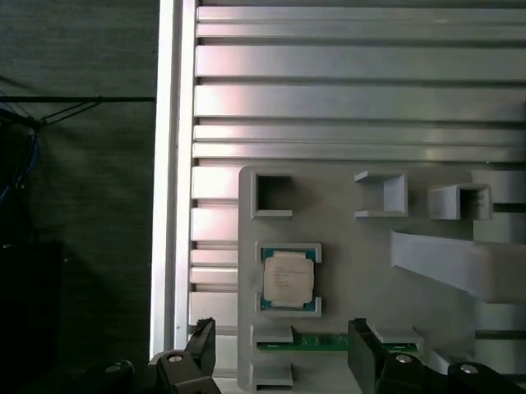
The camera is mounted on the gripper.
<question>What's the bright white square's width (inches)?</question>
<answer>Around 1.7 inches, I'd say.</answer>
